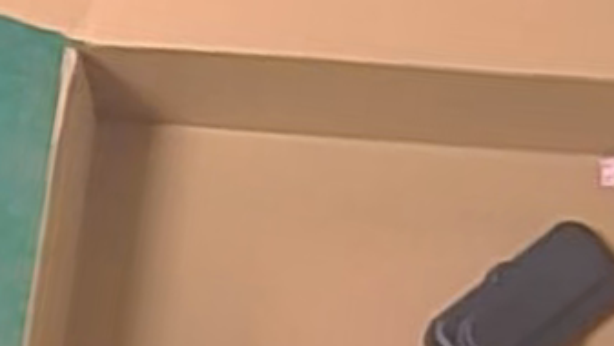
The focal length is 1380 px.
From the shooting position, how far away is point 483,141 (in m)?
0.743

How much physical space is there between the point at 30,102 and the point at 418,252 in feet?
2.820

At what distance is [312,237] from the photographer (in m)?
0.720

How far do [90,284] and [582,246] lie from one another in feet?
0.825

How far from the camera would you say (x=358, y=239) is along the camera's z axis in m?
0.719

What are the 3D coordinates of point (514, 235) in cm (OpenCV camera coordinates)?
(10.7, 3.2, 72.1)

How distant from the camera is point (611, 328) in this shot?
2.307 ft

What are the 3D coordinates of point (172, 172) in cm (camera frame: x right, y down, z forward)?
(-7.1, 0.0, 72.9)

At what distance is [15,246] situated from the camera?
1.426 metres

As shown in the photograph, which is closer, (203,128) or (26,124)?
(203,128)

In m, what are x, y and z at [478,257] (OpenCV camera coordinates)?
(0.088, 0.043, 0.715)

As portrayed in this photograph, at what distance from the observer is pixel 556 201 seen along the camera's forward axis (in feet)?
2.405

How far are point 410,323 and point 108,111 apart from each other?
194mm

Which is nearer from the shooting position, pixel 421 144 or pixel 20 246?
pixel 421 144

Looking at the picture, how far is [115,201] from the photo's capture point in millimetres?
726

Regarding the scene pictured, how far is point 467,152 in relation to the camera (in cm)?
74.2

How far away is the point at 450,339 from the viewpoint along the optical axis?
2.247 ft

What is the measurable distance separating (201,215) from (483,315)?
0.155m

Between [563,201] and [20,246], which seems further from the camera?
[20,246]

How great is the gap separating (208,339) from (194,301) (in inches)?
0.83

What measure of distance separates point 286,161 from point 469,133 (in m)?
0.098
